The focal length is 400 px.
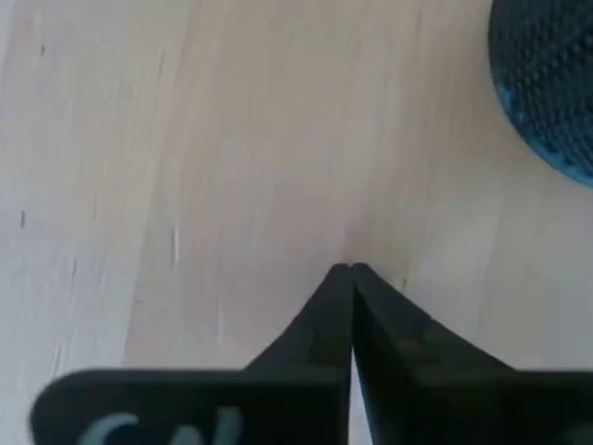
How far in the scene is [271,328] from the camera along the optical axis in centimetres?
9.8

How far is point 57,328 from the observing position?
0.325ft

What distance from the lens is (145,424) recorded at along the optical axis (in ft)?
0.12

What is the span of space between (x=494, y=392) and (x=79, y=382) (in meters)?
0.04

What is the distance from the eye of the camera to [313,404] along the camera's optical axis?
1.36 inches

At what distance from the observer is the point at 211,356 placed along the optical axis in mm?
98

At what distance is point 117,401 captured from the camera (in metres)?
0.04

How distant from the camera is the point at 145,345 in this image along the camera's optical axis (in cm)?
9.9

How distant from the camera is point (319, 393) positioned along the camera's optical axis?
34 mm

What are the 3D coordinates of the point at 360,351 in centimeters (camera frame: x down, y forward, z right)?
(2.8, 8.7, 1.4)

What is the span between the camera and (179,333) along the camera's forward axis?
98mm

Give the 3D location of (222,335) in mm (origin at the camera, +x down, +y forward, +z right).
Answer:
(28, 98, -18)

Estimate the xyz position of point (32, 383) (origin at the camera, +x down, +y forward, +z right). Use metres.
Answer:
(0.040, 0.100, -0.065)
